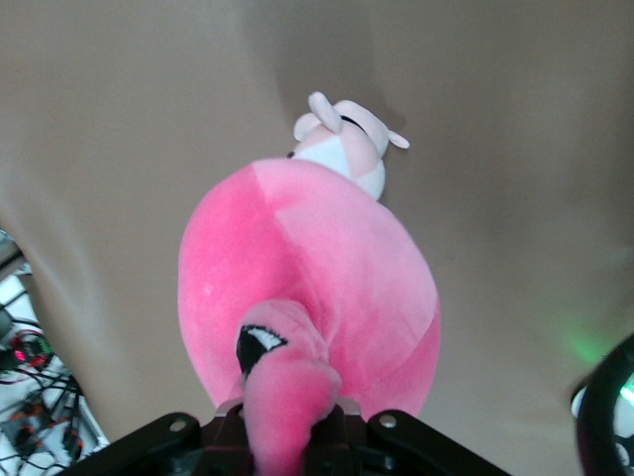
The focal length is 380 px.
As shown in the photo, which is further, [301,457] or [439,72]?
[439,72]

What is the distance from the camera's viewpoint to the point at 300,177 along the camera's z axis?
188 mm

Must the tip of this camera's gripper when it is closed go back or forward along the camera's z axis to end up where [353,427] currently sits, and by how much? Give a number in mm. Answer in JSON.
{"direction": "back", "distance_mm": 50}

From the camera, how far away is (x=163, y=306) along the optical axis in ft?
1.996

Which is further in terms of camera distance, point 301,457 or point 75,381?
point 75,381

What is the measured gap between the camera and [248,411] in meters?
0.110

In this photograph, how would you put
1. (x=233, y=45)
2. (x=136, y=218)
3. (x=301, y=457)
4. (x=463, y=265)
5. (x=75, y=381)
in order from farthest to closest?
(x=75, y=381) → (x=463, y=265) → (x=136, y=218) → (x=233, y=45) → (x=301, y=457)

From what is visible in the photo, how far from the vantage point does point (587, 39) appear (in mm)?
485

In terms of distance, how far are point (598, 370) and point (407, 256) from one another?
9.4 centimetres

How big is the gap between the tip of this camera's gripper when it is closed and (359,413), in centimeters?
4.2

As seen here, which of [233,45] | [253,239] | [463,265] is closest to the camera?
[253,239]

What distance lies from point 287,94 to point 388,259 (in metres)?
0.360

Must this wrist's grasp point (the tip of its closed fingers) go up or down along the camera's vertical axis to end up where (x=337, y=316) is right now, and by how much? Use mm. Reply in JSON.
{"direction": "up", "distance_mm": 26}

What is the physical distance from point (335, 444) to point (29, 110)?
1.863 feet

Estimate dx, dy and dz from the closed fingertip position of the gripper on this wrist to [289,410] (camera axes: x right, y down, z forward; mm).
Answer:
(2, -9, -49)

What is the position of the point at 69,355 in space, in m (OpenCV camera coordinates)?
(-0.420, 0.195, 0.639)

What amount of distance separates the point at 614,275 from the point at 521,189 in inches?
9.71

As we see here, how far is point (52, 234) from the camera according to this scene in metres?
0.545

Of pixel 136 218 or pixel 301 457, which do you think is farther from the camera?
pixel 136 218

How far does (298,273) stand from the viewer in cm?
16.7

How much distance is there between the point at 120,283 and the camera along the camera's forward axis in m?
0.586

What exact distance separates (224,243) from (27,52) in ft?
1.512

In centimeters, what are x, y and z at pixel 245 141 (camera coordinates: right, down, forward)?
(-9.9, -13.0, 50.9)

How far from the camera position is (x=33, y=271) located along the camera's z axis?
56.9cm

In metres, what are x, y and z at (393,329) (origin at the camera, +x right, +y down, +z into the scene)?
(0.037, 0.045, 0.189)

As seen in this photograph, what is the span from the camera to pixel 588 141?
54.4 cm

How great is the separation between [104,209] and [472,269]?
22.12 inches
